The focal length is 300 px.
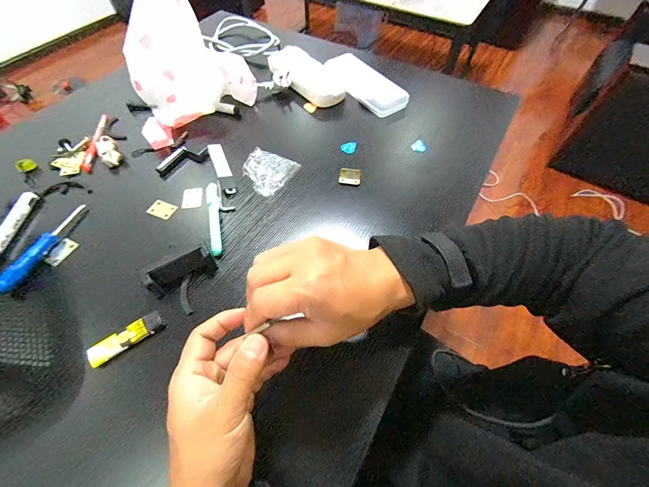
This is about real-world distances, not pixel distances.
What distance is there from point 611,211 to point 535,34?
1417 millimetres

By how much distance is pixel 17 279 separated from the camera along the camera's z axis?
0.371 meters

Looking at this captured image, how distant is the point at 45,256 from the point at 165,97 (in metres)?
0.344

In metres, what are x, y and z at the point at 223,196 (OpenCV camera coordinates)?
(-0.151, -0.071, 0.454)

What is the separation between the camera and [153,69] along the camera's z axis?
546mm

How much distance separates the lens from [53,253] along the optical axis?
15.84 inches

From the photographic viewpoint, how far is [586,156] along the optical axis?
140.3 centimetres

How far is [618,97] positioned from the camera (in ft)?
3.594

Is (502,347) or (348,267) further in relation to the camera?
(502,347)

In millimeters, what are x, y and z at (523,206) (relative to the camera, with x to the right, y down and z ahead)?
(834, -156, 1268)

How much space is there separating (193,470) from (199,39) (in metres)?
0.561

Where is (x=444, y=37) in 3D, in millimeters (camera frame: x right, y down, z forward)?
(667, -1145, 1685)

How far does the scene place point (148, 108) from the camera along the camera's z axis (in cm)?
57.1

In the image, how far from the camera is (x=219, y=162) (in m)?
0.491

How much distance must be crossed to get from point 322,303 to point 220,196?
1.016 feet

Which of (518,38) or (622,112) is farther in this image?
(518,38)

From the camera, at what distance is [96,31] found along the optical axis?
77.76 inches

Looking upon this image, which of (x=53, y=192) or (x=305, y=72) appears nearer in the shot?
(x=53, y=192)

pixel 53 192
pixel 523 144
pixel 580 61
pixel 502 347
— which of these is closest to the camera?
pixel 53 192

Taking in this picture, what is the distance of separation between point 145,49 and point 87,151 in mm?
206

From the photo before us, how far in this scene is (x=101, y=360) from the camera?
32.3cm

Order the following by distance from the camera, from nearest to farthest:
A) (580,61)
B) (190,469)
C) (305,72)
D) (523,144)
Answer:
(190,469), (305,72), (523,144), (580,61)

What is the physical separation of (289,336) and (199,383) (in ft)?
0.237
